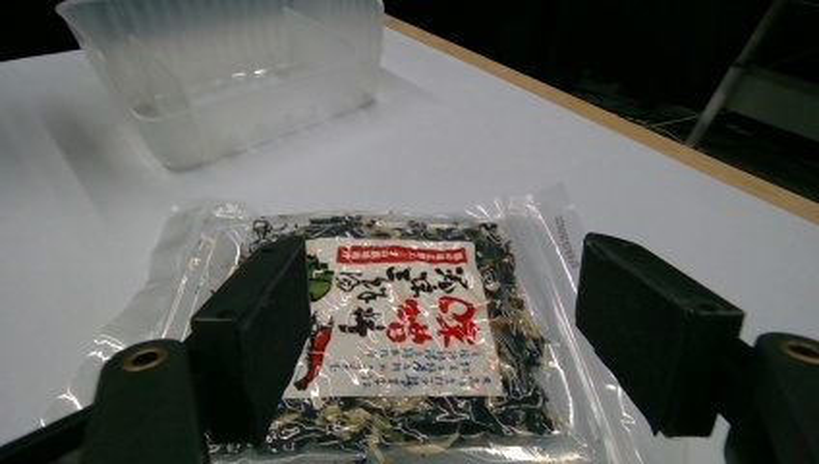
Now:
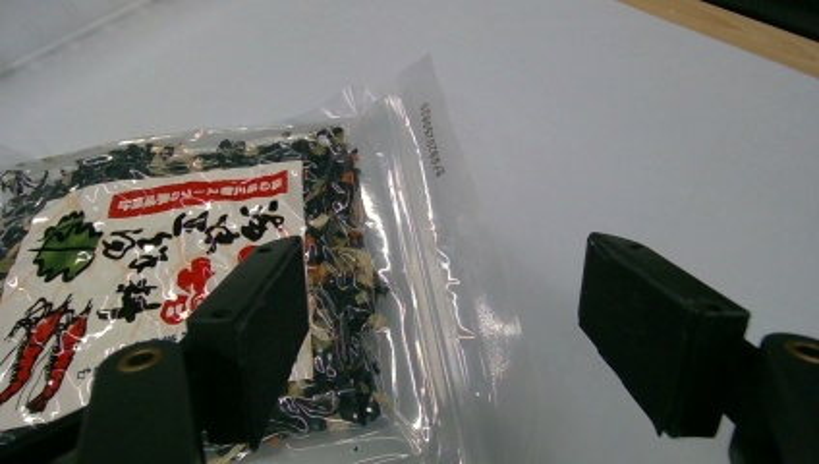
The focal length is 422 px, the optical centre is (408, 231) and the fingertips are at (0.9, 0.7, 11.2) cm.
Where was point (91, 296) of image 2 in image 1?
[332, 314]
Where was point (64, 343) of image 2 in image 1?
[316, 344]
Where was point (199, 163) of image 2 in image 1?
[397, 233]
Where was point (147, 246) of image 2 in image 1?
[370, 285]
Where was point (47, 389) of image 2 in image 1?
[308, 374]
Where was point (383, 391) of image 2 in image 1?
[557, 413]
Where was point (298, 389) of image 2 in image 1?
[492, 403]
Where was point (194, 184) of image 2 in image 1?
[398, 247]
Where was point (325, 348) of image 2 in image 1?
[511, 377]
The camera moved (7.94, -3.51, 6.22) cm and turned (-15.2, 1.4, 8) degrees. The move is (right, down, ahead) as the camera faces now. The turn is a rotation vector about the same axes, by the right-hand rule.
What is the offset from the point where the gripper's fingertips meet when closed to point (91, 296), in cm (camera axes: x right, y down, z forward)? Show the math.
In image 1: (332, 314)
Lens distortion: small
Corrected for the turn = (332, 314) rotated by (15.2, -1.4, -8) degrees = (327, 212)
Disparity in x = 327 - 91 = 236 px
Pixels from centre = 327 - 408 = -81 px
Depth = (focal length * move right - pixels from centre * move ahead) / disparity = (422 * 7.94 - (-81) * 6.22) / 236 = (3350.68 - (-503.82)) / 236 = 3854.5 / 236 = 16.3 cm
Right of the camera ~ -12.4 cm
Down from the camera ~ 2.6 cm
Offset = (right, down, depth) - fingertips = (-12.4, 2.6, 16.3) - (0.9, 0.7, 11.2) = (-13.3, 1.9, 5.1) cm
Between the fingers? no
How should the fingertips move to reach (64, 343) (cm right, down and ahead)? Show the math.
In image 1: (316, 344)
Lens distortion: small
Corrected for the turn = (316, 344) rotated by (15.2, -1.4, -8) degrees = (317, 242)
Disparity in x = 317 - 64 = 253 px
Pixels from centre = 317 - 408 = -91 px
Depth = (focal length * move right - pixels from centre * move ahead) / disparity = (422 * 7.94 - (-91) * 6.22) / 253 = (3350.68 - (-566.02)) / 253 = 3916.7 / 253 = 15.5 cm
Right of the camera ~ -12.8 cm
Down from the camera ~ 4.2 cm
Offset = (right, down, depth) - fingertips = (-12.8, 4.2, 15.5) - (0.9, 0.7, 11.2) = (-13.7, 3.5, 4.3) cm
Between the fingers? no
